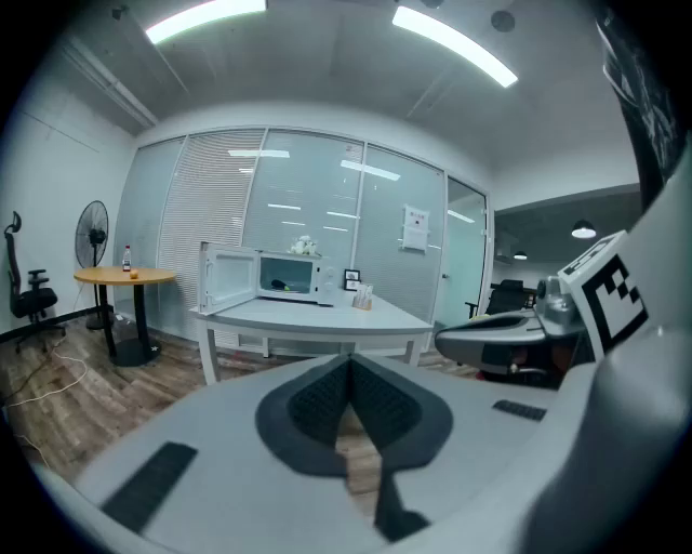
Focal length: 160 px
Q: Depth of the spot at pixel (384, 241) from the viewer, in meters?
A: Approximately 1.642 m.
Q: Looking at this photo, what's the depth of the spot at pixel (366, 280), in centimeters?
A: It's 163.3 cm away.
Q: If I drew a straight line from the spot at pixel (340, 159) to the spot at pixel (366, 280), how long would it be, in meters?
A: Around 1.287 m.
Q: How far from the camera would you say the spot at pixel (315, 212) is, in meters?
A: That's 1.468 m.
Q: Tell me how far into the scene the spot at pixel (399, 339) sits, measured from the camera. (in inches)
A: Depth: 25.6 in.
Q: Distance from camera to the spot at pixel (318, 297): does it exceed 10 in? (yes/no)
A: yes
